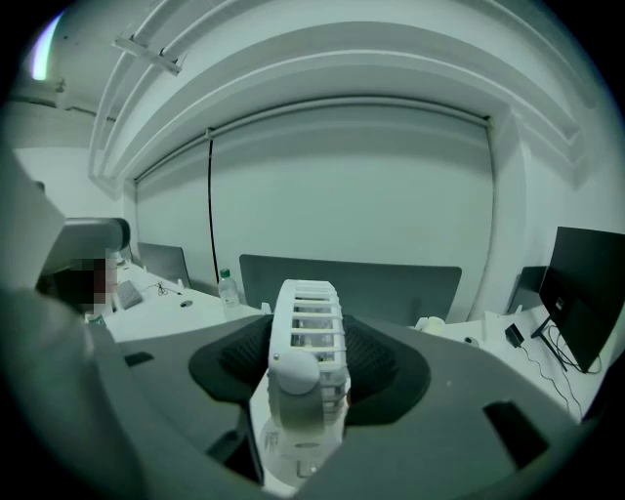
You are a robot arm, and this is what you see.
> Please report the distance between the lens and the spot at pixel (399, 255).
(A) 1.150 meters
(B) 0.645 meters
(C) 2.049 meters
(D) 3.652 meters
(B)
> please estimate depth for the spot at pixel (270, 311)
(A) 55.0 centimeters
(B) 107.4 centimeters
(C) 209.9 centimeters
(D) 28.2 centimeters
(A)
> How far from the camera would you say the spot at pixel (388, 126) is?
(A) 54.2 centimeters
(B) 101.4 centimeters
(A)
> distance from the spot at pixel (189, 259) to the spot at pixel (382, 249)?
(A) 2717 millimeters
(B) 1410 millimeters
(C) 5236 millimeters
(B)
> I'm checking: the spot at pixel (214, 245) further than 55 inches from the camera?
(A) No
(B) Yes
(A)
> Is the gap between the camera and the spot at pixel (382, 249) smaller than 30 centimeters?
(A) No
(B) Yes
(A)
